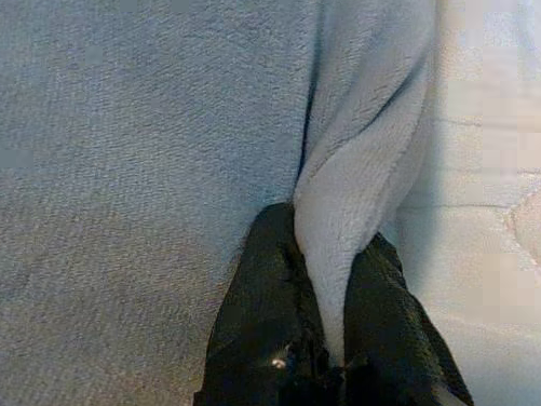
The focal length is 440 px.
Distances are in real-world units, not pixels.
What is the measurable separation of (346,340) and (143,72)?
0.07 meters

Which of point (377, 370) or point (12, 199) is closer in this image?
point (377, 370)

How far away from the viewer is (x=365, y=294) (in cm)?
6.6

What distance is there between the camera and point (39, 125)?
8.6 cm

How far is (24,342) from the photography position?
2.85 inches

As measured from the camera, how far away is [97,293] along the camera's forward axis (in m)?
0.08

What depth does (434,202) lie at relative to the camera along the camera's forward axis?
145 mm

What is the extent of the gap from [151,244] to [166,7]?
51 mm

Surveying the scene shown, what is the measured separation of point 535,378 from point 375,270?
77mm

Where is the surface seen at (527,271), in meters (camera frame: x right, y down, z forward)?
(0.075, 0.020, 0.127)

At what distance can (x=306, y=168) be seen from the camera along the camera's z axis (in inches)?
3.52

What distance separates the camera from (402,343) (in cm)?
6.0

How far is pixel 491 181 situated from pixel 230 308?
0.11 meters

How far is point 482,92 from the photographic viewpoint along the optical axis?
169mm

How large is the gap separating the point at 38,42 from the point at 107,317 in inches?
2.27

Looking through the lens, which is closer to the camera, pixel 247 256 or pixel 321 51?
pixel 247 256

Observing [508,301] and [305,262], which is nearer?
[305,262]

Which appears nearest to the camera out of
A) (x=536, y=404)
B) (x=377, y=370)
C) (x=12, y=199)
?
(x=377, y=370)

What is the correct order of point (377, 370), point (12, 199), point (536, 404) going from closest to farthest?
point (377, 370) < point (12, 199) < point (536, 404)

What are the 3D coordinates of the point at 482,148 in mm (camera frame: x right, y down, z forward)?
(75, -19, 154)

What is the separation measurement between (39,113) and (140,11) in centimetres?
3.0

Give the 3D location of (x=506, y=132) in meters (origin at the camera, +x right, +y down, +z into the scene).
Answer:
(0.085, -0.025, 0.156)

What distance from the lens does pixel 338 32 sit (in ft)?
0.32
